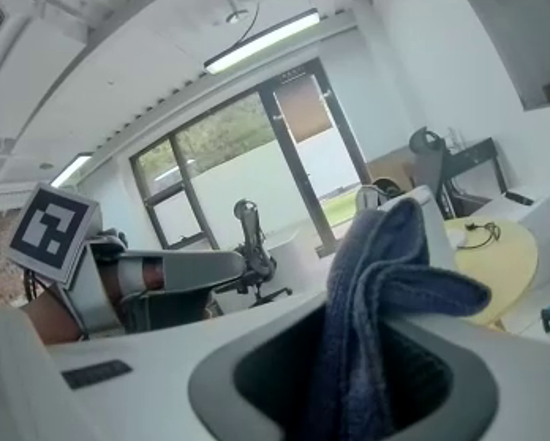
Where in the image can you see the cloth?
[376,264]

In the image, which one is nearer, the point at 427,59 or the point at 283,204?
the point at 427,59

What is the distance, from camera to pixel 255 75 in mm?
2739

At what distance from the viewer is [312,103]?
2.868 metres

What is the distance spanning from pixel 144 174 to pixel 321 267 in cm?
317.7

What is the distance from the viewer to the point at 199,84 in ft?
9.439

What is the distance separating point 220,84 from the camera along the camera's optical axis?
281.9cm

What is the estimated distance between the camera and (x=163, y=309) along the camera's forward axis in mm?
199

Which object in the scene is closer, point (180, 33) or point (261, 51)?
point (180, 33)

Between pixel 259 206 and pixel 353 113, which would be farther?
pixel 259 206

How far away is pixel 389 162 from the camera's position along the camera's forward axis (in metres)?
2.434

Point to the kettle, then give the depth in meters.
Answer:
(436, 231), 0.406 meters

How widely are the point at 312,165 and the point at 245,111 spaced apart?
1.209 metres

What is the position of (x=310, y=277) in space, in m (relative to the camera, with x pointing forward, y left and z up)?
(2.746, -0.389, -0.660)

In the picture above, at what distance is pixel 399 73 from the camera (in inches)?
76.94

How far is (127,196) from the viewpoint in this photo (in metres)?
3.731

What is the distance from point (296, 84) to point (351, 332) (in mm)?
3340

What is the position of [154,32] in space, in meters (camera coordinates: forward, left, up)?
(1.783, 1.236, 1.623)

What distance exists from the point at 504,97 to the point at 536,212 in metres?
0.690
